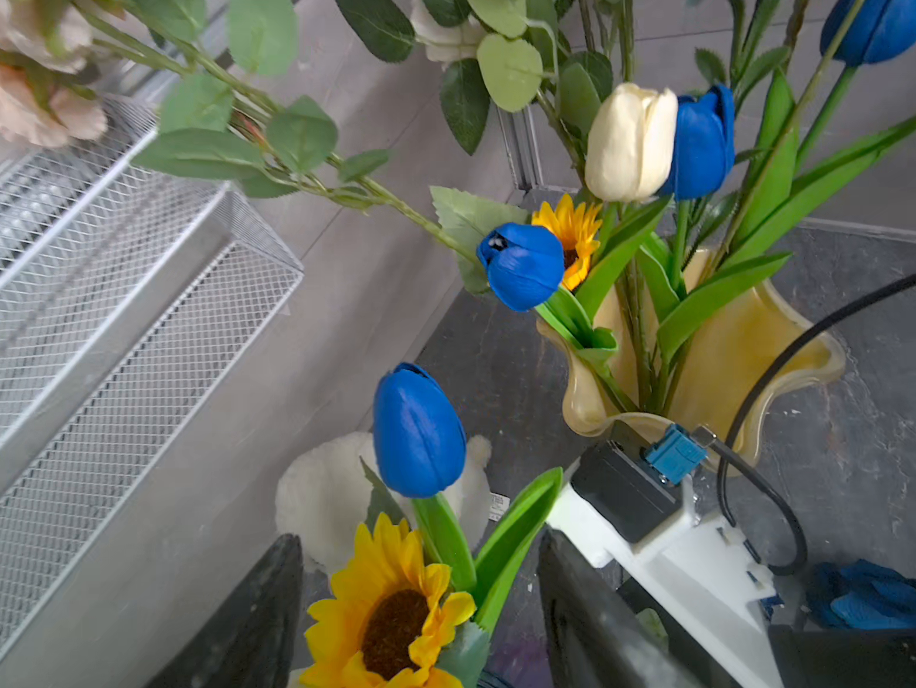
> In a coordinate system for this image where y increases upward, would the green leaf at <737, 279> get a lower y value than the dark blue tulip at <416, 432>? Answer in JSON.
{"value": "no"}
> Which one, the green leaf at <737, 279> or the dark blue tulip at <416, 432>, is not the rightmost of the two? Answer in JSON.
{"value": "the dark blue tulip"}
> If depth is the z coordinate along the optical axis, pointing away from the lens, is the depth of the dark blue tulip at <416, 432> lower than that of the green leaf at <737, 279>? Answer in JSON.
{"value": "yes"}
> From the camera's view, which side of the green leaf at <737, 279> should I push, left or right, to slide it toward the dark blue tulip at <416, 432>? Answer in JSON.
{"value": "right"}
